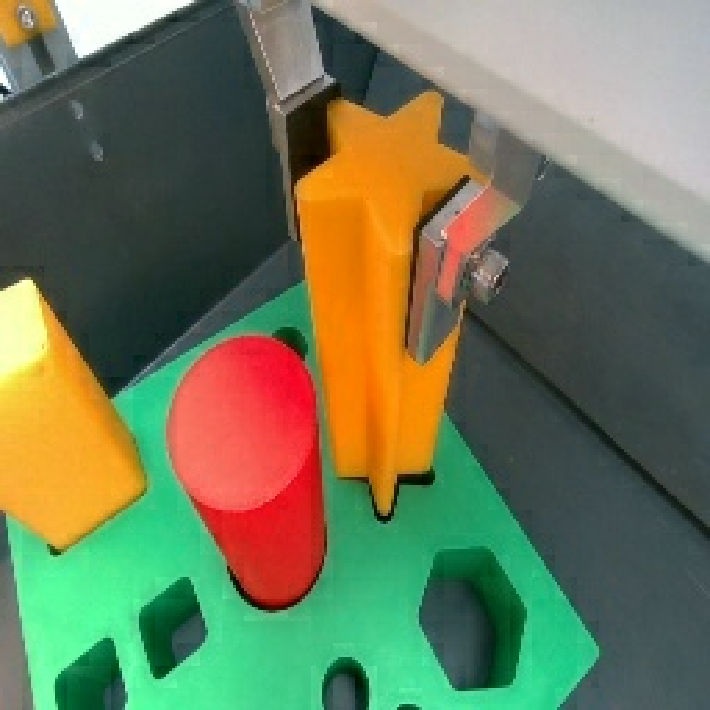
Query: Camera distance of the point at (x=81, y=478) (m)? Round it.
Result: 0.20 metres
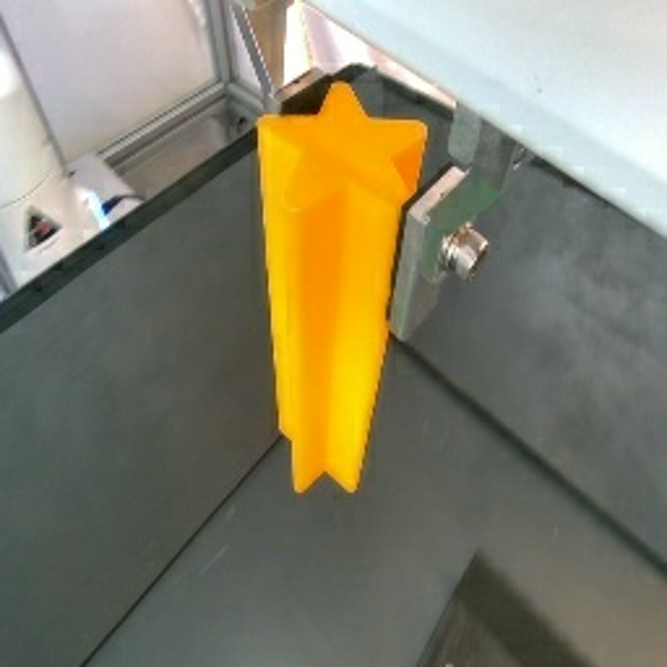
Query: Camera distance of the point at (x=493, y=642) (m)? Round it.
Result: 0.35 metres
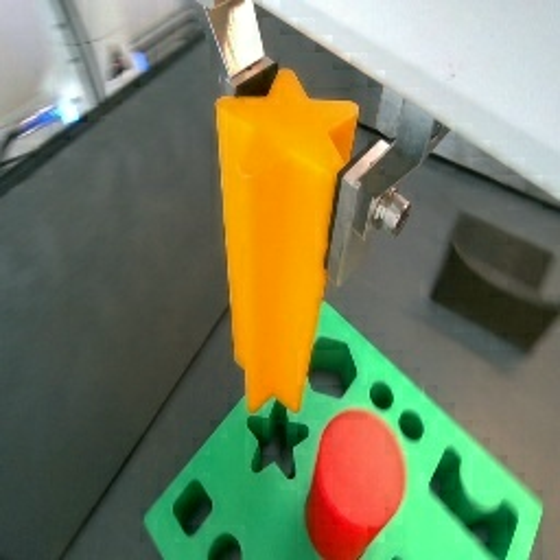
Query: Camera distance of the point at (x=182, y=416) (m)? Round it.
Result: 0.37 metres
